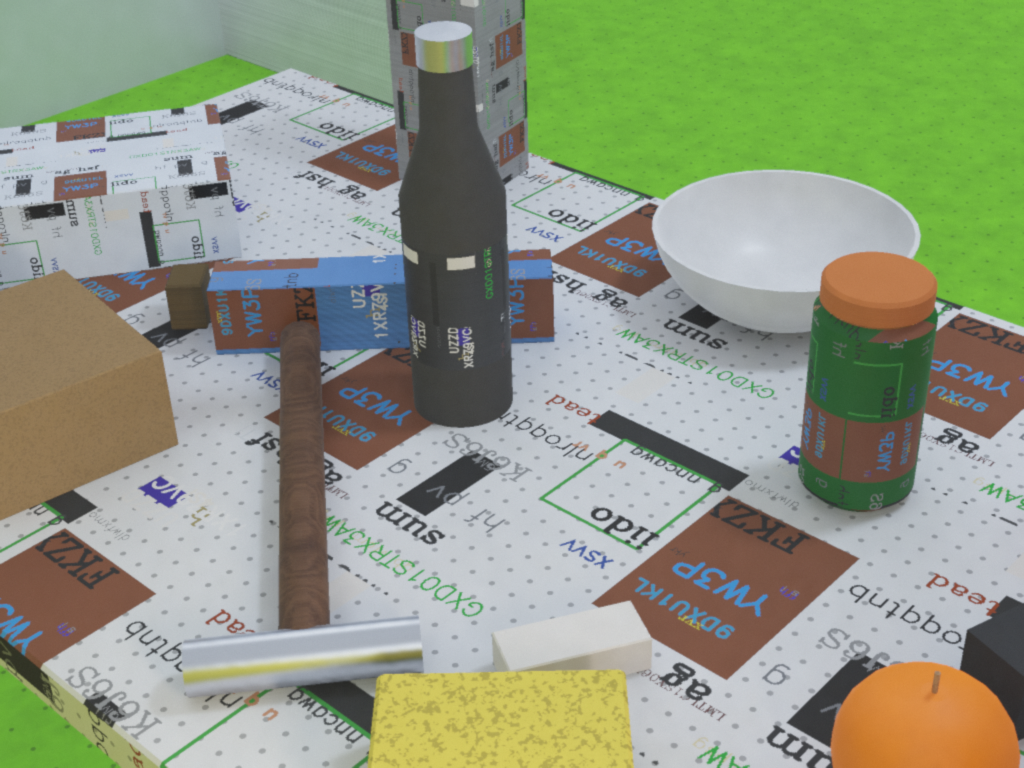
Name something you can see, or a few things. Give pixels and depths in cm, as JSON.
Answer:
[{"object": "box", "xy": [577, 643], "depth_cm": 70.1}, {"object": "block", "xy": [188, 296], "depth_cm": 97.5}]

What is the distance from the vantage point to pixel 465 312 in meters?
0.844

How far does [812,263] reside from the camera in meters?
1.026

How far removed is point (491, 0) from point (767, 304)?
32.4 cm

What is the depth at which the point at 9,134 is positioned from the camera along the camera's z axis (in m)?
1.113

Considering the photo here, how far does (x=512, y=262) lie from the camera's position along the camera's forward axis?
3.132 feet

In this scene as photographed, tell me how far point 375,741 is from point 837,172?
2644 mm

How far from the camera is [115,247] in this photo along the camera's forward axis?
1.045 meters

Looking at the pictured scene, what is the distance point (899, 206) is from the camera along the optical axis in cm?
98.6

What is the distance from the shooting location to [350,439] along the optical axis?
88.0 centimetres

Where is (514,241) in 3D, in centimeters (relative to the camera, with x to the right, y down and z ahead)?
(0.2, -10.2, 108.1)

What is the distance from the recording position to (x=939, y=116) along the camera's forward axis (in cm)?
332.3

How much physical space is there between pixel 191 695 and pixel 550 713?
0.175 metres

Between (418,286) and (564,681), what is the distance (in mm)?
275

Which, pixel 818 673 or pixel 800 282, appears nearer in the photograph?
pixel 818 673

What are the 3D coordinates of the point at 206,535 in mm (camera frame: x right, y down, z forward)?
(-164, 81, 808)

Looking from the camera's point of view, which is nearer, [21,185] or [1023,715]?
[1023,715]

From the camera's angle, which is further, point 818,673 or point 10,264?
point 10,264
